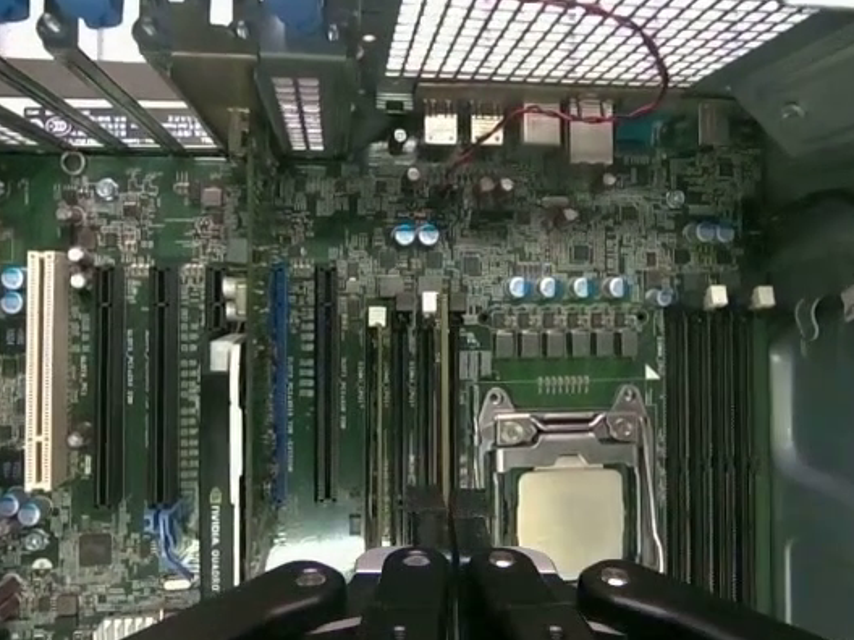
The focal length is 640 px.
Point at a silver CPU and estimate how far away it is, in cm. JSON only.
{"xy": [570, 506], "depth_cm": 25.1}
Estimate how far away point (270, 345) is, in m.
0.217
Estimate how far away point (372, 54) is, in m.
0.196
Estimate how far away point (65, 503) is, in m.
0.238
